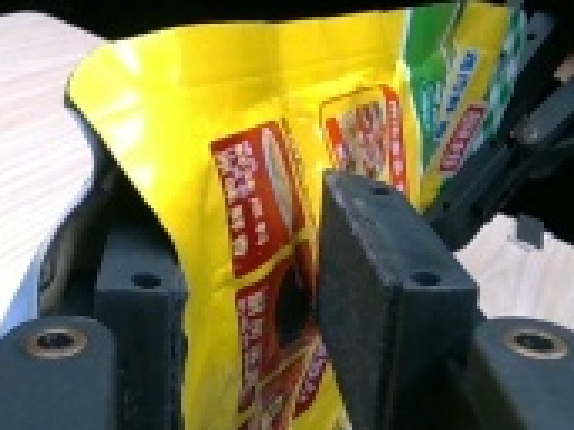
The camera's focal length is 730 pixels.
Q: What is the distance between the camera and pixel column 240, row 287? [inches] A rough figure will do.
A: Depth: 4 inches.
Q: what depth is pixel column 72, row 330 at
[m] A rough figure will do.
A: It's about 0.07 meters away.
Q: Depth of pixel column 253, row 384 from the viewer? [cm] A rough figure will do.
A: Its depth is about 11 centimeters.
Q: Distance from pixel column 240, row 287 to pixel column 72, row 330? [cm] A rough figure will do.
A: Estimated: 3 centimeters.
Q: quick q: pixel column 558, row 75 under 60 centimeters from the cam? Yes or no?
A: yes
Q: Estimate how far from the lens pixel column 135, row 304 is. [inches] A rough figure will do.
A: I'd estimate 3 inches.
